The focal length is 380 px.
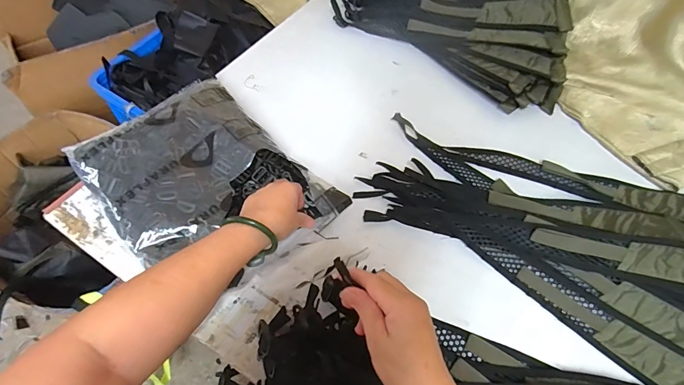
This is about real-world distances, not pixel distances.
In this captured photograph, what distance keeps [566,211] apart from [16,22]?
157.9 cm

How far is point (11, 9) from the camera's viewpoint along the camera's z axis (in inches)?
45.71

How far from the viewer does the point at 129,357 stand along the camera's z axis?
31.5 centimetres

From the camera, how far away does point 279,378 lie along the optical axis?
16.87 inches

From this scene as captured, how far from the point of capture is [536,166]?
0.629 m

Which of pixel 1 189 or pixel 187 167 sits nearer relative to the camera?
pixel 187 167

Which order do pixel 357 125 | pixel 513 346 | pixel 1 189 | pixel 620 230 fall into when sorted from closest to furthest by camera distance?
pixel 513 346 → pixel 620 230 → pixel 357 125 → pixel 1 189

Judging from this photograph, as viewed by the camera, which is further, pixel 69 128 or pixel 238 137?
pixel 69 128

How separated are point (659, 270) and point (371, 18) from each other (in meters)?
0.663

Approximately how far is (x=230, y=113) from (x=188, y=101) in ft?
0.223

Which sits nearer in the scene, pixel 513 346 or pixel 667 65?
pixel 513 346

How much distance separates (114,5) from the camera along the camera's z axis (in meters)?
1.254

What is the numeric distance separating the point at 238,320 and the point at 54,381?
246 millimetres

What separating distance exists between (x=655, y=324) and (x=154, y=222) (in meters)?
0.683

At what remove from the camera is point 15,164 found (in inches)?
38.03

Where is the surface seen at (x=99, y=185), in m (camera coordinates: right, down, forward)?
(-0.345, -0.009, 0.545)

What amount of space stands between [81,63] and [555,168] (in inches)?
45.70

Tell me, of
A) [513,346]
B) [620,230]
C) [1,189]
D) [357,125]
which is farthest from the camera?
[1,189]

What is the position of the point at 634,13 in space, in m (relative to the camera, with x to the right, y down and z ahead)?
(0.542, -0.331, 0.712)

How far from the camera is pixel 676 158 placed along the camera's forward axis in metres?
0.650

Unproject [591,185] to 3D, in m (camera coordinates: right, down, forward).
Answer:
(0.404, -0.011, 0.620)

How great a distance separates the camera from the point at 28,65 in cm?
96.3

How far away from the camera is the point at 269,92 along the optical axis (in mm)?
729
